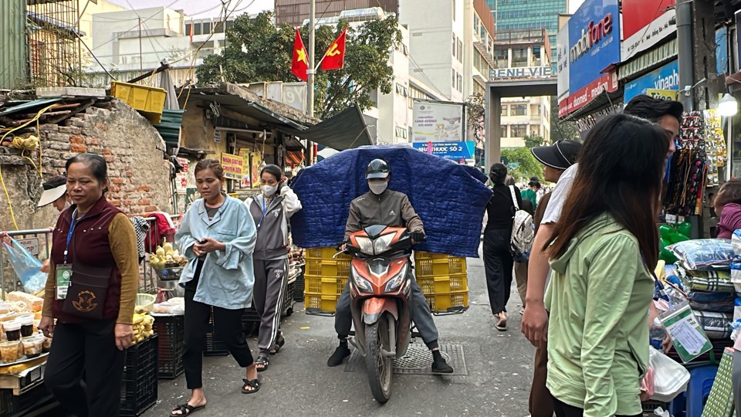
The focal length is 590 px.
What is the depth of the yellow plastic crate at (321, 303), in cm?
582.8
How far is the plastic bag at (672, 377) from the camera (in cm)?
293.9
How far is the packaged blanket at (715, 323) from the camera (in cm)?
368.6
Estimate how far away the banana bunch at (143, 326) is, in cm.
464.1
